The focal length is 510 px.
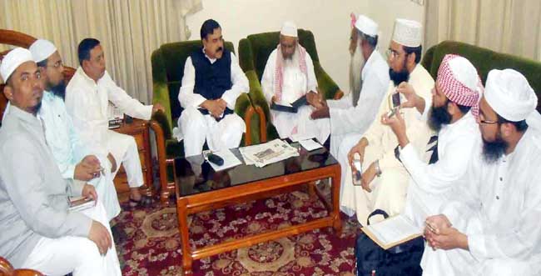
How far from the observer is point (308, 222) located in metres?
3.37

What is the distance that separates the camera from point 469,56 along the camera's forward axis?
3521mm

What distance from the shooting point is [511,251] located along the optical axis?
209 cm

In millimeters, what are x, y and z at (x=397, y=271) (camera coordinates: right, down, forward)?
(595, 624, 2406)

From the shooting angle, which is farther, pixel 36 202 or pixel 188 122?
pixel 188 122

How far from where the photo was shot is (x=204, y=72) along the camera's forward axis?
4184 mm

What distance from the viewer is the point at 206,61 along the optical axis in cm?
419

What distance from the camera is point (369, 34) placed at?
3.52 metres

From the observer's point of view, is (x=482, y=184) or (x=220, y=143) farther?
(x=220, y=143)

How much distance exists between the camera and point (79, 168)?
302 cm

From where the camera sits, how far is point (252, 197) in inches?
141

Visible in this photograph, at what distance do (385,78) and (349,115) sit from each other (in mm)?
371

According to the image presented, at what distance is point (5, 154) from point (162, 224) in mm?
1556

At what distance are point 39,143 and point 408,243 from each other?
1780mm

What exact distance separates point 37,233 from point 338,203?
182cm

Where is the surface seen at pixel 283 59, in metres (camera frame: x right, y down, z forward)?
(0.11, -0.66, 4.30)

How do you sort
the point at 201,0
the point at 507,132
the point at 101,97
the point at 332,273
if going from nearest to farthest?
the point at 507,132 → the point at 332,273 → the point at 101,97 → the point at 201,0

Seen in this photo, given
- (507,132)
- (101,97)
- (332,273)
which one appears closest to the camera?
(507,132)

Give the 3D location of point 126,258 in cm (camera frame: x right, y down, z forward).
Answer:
(-91, 76, 325)

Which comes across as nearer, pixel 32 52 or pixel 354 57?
pixel 32 52

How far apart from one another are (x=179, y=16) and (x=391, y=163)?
2620 millimetres

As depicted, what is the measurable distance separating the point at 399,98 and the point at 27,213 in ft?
6.94

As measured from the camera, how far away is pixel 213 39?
13.3ft
